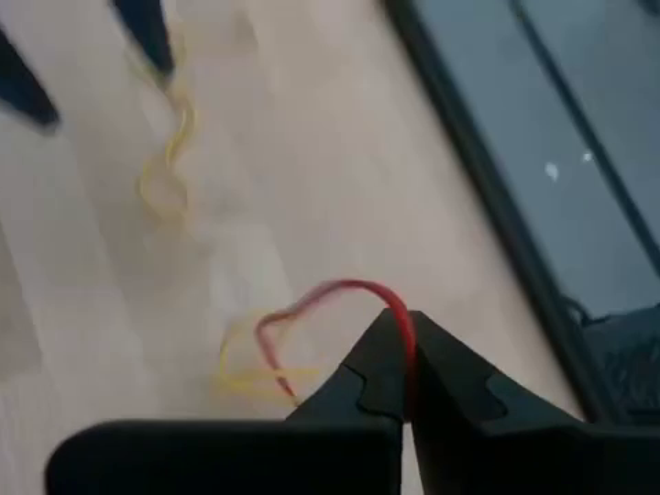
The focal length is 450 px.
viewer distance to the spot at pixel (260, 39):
346 mm
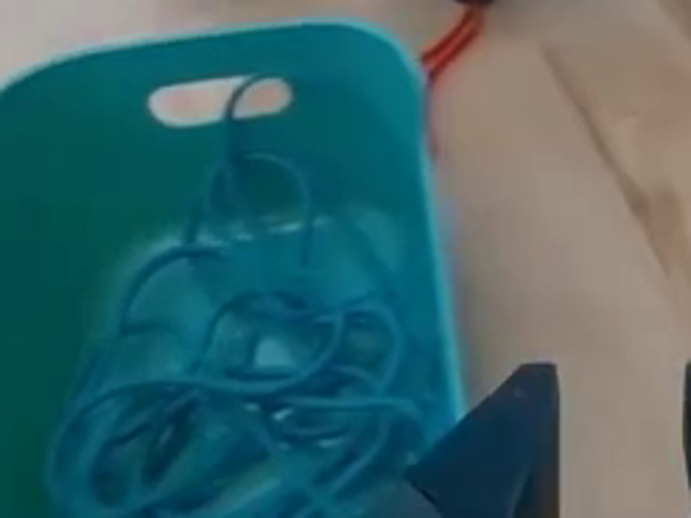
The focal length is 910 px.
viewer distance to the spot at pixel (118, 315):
251 mm
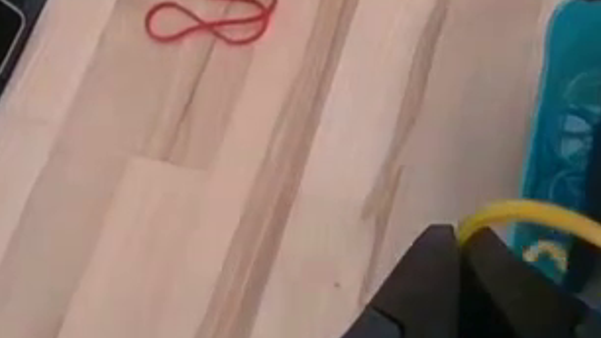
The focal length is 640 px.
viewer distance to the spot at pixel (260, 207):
318 mm
